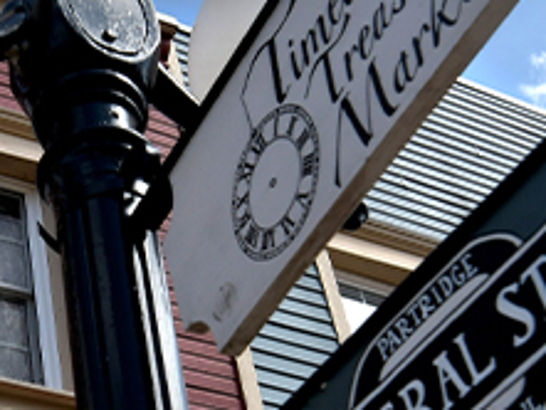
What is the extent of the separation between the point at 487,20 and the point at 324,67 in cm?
35

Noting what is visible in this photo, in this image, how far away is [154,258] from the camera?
6.84 feet

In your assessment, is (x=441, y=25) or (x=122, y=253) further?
(x=122, y=253)

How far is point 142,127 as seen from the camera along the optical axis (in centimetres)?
226

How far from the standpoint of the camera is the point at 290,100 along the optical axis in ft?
6.41

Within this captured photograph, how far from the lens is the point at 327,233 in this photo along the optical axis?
1803mm

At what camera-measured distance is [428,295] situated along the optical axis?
1693 mm

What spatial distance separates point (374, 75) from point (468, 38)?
0.59ft

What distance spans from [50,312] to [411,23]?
14.4 ft

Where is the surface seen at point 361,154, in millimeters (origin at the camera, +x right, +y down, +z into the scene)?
(119, -68, 1756)

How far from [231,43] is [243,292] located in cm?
116

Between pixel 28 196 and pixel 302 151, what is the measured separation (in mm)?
4837

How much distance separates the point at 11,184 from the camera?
6.52 m

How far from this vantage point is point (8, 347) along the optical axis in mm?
5721

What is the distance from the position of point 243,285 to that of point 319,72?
34cm

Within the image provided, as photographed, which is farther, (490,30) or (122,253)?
(122,253)

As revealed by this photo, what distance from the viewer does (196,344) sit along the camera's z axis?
6.33m

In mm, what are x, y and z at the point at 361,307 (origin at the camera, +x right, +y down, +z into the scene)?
(549, 653, 7967)

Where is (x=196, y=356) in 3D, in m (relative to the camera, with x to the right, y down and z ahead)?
(-0.39, 0.77, 6.27)

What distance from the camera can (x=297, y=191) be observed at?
6.06 ft
